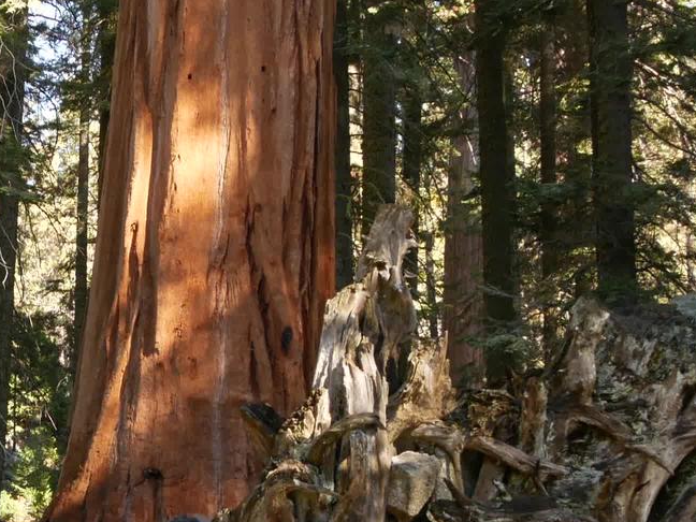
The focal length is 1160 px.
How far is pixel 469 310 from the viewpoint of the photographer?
13.4 m

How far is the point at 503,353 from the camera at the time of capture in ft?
31.9

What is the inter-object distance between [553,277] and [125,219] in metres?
5.59

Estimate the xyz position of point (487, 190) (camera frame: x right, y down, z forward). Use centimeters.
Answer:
(128, -66, 1208)

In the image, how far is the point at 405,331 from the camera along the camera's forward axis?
4124 millimetres

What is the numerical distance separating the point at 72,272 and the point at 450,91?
25.8 feet

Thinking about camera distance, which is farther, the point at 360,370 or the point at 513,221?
the point at 513,221

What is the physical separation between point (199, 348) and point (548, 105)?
9436mm

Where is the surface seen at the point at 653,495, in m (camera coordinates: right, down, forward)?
(0.85, 0.68, 3.58)

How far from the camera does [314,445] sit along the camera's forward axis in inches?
138

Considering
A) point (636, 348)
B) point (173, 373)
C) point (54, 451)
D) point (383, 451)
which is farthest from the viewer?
point (54, 451)

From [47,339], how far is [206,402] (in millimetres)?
11322

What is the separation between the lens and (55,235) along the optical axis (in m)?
24.0

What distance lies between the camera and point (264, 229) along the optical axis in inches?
271

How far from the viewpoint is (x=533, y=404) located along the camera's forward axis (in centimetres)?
391

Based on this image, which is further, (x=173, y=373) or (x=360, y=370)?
(x=173, y=373)

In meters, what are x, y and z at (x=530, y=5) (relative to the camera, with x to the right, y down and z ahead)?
(1.32, -1.94, 9.76)

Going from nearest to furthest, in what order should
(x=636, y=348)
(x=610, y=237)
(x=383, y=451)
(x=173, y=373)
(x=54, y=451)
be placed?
(x=383, y=451)
(x=636, y=348)
(x=173, y=373)
(x=610, y=237)
(x=54, y=451)

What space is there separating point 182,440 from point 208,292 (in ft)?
2.86

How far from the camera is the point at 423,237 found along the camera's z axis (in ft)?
53.4

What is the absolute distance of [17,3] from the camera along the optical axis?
11979 mm

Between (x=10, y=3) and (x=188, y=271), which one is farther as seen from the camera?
(x=10, y=3)

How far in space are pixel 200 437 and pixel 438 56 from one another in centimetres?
763
